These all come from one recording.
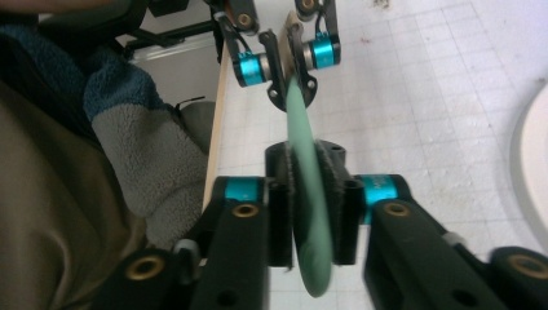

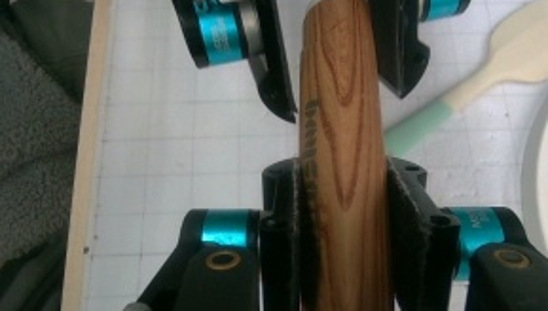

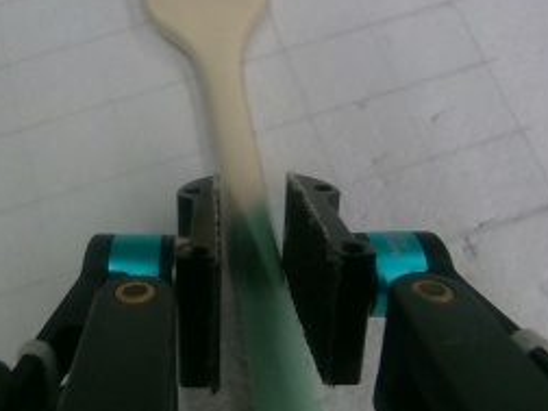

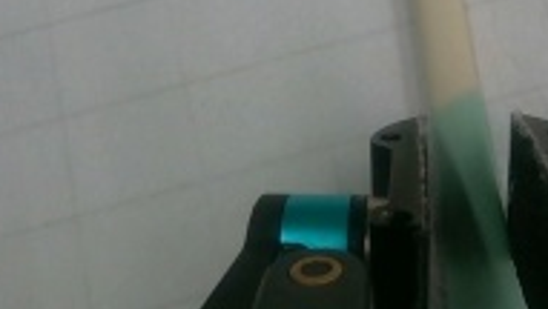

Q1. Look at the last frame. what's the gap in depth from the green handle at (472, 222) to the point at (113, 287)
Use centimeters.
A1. 2.9

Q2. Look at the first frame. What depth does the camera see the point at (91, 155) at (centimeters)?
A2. 32.4

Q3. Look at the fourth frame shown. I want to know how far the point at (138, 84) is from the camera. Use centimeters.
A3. 12.9

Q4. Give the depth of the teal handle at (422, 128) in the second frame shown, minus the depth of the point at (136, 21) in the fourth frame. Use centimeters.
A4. 7.3

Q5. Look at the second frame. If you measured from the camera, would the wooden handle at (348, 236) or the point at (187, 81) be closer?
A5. wooden handle at (348, 236)

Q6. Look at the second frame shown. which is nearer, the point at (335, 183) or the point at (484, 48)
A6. point at (335, 183)

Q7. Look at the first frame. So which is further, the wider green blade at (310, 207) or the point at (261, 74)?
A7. point at (261, 74)

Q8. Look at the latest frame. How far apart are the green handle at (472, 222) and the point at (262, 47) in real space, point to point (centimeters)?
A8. 5.6

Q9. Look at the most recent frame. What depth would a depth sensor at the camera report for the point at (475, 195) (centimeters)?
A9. 9.4

